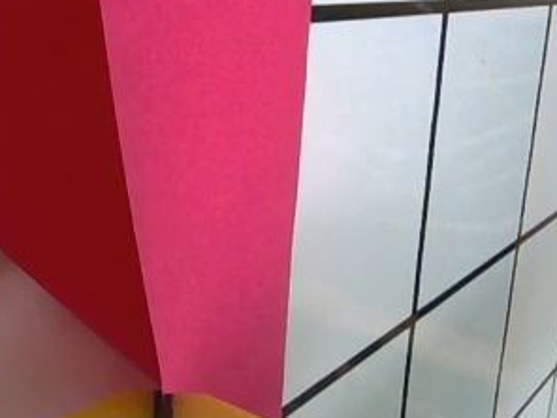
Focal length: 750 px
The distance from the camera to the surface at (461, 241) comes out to 279 mm.
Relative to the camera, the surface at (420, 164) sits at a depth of 234 mm.
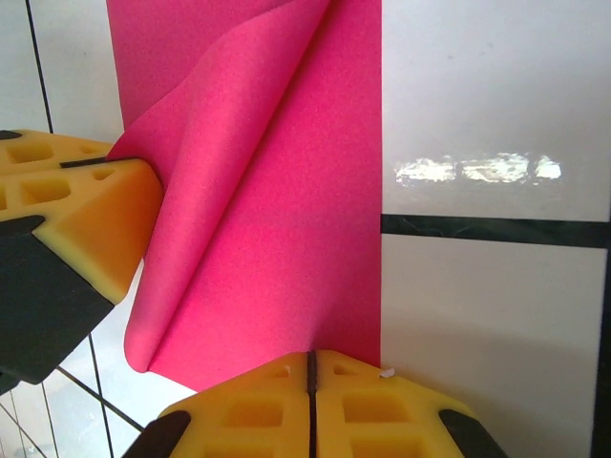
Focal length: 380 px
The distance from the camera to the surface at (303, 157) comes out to 85 mm.
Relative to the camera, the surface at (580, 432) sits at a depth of 61 mm.
